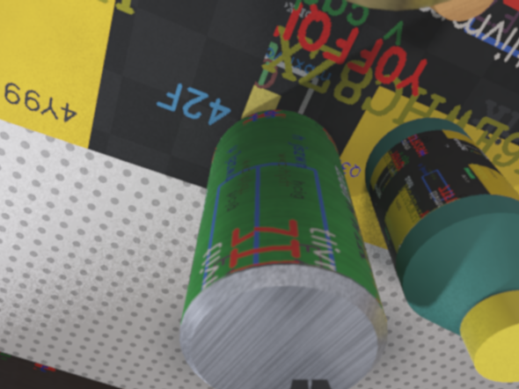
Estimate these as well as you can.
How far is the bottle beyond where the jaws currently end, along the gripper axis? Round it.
5 centimeters.

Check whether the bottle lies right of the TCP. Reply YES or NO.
YES.

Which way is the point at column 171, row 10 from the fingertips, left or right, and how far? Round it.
5 centimeters to the left.

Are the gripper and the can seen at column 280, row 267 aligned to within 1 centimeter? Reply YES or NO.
NO.

